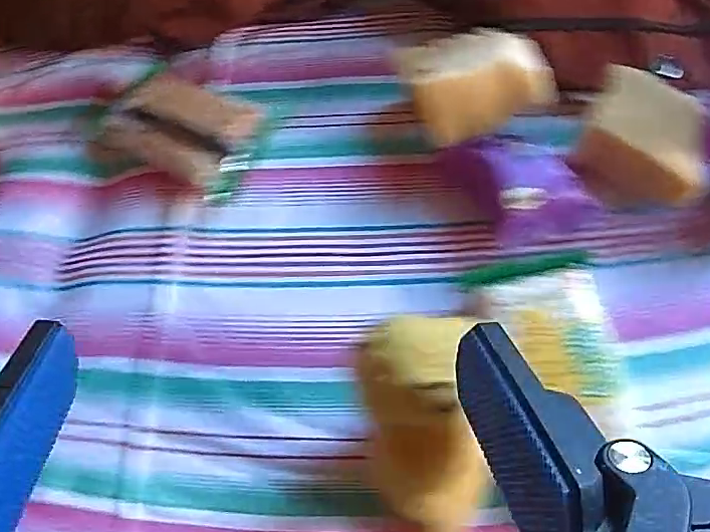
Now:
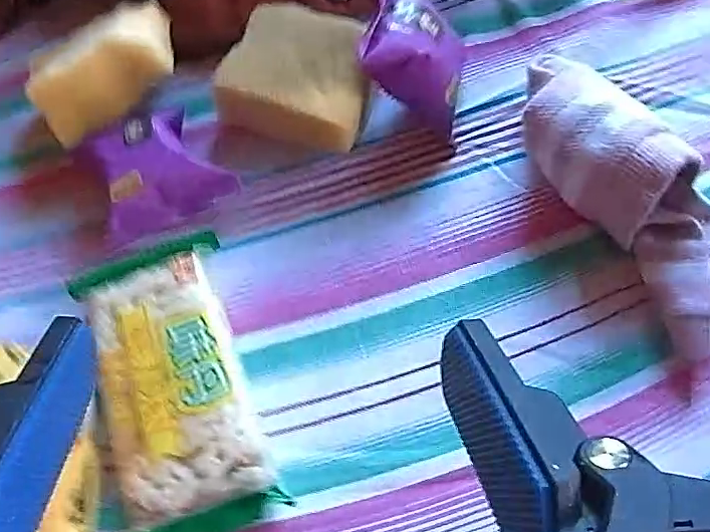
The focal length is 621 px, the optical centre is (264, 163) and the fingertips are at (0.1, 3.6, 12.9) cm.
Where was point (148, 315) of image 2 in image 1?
[546, 316]
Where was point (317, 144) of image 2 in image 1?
[656, 195]
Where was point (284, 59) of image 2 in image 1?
[650, 119]
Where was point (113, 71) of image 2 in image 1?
[504, 91]
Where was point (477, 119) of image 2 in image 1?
out of view
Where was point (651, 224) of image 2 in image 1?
out of view
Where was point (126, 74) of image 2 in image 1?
[513, 96]
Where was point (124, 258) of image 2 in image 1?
[511, 261]
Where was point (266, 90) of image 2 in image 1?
[640, 143]
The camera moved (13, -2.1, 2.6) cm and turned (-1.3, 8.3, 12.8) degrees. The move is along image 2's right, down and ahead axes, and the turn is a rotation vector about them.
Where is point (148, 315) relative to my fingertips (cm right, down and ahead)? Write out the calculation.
Match in image 1: (546, 316)
Lens distortion: too large to triangulate
Depth ≈ 21.2 cm
Right of the camera ≈ -4.1 cm
Down from the camera ≈ 5.4 cm
Offset = (right, down, depth) - fingertips = (-4.1, 5.4, 21.2) - (0.1, 3.6, 12.9) = (-4.2, 1.8, 8.3) cm
If I closed now, would that point be between the fingertips? no
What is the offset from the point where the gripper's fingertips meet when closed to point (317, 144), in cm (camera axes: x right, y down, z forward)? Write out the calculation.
Match in image 1: (656, 195)
Lens distortion: too large to triangulate
Depth ≈ 25.2 cm
Right of the camera = (x - centre x) × depth / focal length = (317 - 264) × 25.2 / 621 = 2.2 cm
Down from the camera = (y - centre y) × depth / focal length = (144 - 163) × 25.2 / 621 = -0.8 cm
Offset = (right, down, depth) - fingertips = (2.2, -0.8, 25.2) - (0.1, 3.6, 12.9) = (2.1, -4.4, 12.3) cm
If I closed now, would that point be between the fingertips? no
